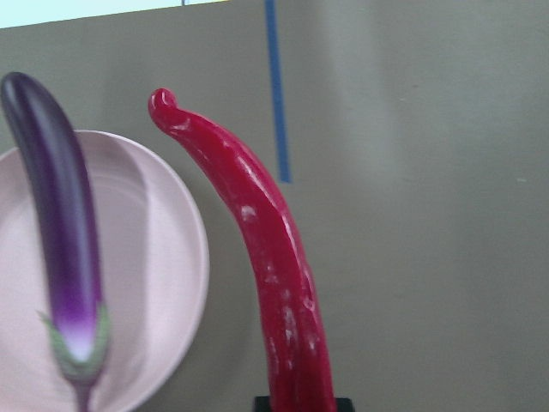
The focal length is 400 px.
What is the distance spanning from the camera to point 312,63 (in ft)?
0.89

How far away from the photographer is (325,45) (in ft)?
0.89

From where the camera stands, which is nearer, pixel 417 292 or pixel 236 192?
pixel 236 192

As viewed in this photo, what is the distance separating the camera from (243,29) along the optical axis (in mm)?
283

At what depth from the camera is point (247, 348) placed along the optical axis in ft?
0.82

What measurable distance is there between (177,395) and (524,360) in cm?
20.9

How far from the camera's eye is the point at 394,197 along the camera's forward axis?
0.831ft

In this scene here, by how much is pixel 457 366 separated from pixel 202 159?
19.5cm

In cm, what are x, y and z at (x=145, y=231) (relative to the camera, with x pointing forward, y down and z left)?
(27.1, 1.6, 8.8)

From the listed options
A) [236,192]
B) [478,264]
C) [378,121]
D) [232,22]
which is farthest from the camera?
[232,22]

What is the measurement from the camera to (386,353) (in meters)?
0.24

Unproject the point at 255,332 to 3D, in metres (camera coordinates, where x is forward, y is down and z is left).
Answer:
(0.250, 0.078, 0.012)

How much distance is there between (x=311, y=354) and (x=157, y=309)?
167 millimetres

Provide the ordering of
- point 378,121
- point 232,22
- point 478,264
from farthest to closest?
point 232,22, point 378,121, point 478,264

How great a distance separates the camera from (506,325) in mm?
231

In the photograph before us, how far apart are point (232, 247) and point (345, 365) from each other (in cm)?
10.1

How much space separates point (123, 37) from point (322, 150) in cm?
17.4

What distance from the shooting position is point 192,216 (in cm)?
24.9

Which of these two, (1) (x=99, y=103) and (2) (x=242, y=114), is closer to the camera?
(2) (x=242, y=114)

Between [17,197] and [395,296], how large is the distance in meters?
0.26

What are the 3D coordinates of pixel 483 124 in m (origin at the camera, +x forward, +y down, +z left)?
(0.247, -0.052, -0.129)

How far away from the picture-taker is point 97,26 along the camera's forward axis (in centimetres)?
30.4

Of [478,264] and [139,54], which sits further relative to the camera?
[139,54]
